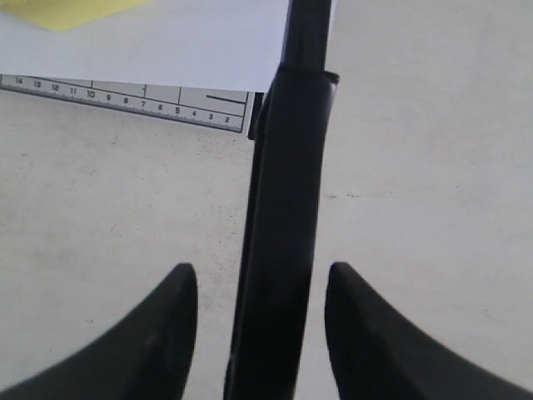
How big is the sideways gap from the hand to the paper located at (58,16), and which way?
Answer:
10.4 cm to the left
Tell me how much farther the gripper must advance to line up with the paper located at (58,16).
Answer:
roughly 12.8 cm
